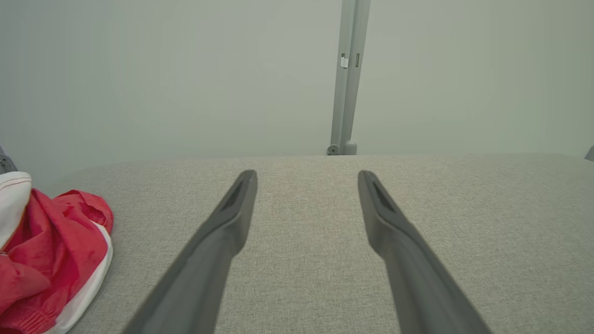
The depth at the point at x=397, y=255 is 7 cm.
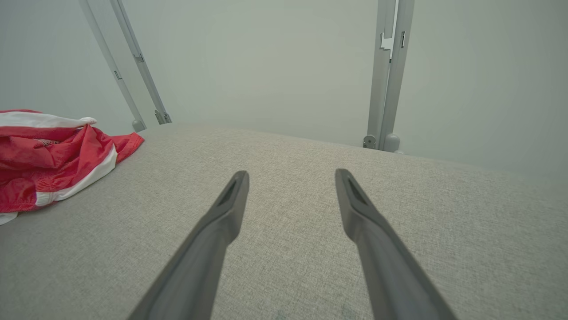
The depth at the point at x=430, y=63 is 49 cm.
